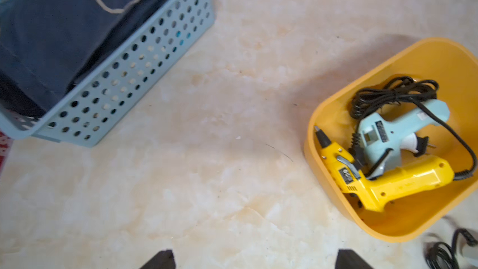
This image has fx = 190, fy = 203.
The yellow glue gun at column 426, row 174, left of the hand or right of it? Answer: Right
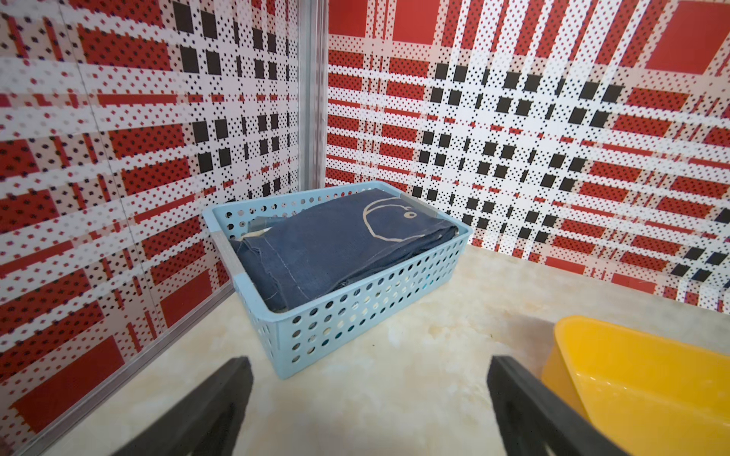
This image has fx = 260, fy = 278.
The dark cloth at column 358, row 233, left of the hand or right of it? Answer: Left
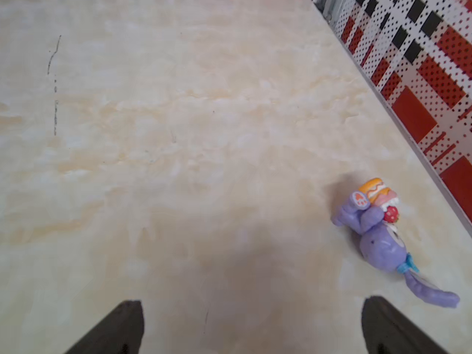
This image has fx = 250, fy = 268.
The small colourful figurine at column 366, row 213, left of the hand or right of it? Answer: Right
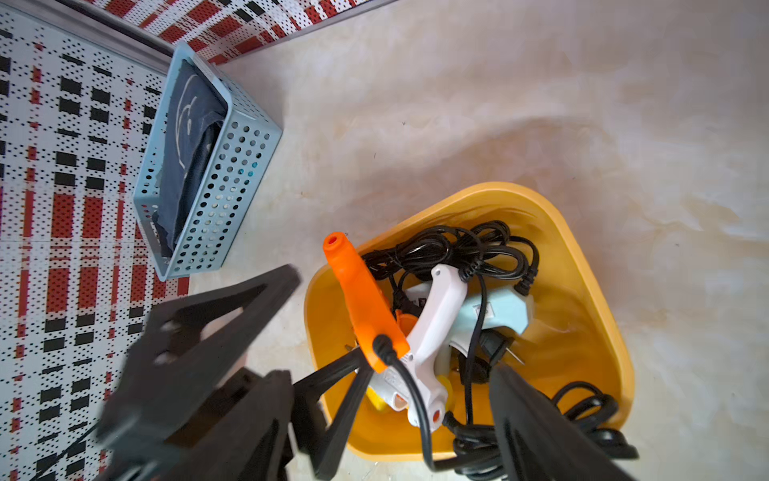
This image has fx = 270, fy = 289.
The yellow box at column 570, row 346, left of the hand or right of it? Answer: Right
